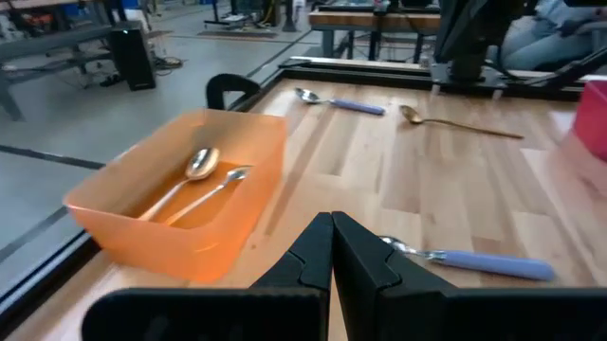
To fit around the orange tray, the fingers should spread 193mm.
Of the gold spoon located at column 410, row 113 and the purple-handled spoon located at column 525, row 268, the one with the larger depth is the gold spoon.
